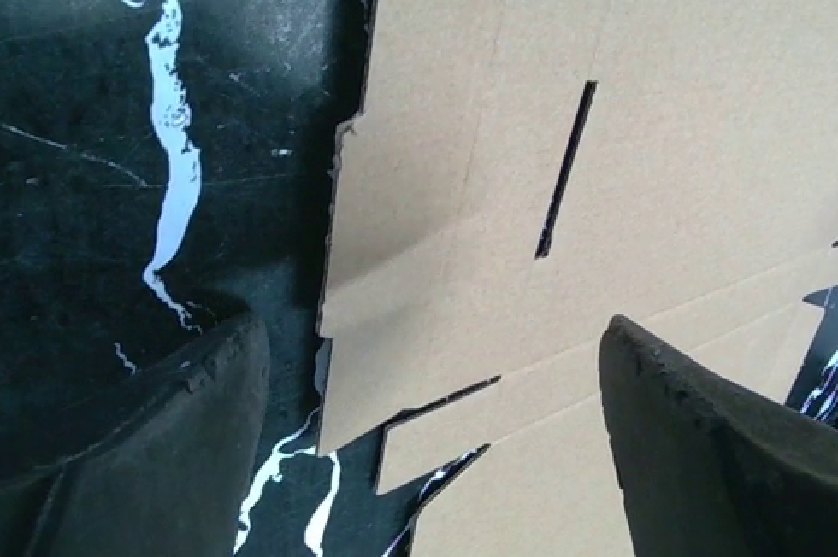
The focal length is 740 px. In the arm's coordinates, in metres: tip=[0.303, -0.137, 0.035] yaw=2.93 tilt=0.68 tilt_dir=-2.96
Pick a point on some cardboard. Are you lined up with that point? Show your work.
Cardboard: pixel (686, 31)
Going straight down, the gripper lands at: (388, 275)
Gap right in the picture ≈ 0.091 m
Gap up in the picture ≈ 0.033 m
Picture right, in the arm's axes = (cos(yaw), sin(yaw)) = (cos(2.93), sin(2.93)) = (-0.978, 0.210)
Picture up, in the arm's axes = (-sin(yaw), cos(yaw)) = (-0.210, -0.978)
Move = gap right × picture right + gap up × picture up = 0.091 × (-0.978, 0.210) + 0.033 × (-0.210, -0.978) = (-0.096, -0.013) m
Target = tip + move = (0.303, -0.137) + (-0.096, -0.013) = (0.207, -0.150) m
Length of the move = √((-0.096)² + (-0.013)²) = 0.097 m
Lined up (within 0.02 m)? 0.097 ≥ 0.02, so no
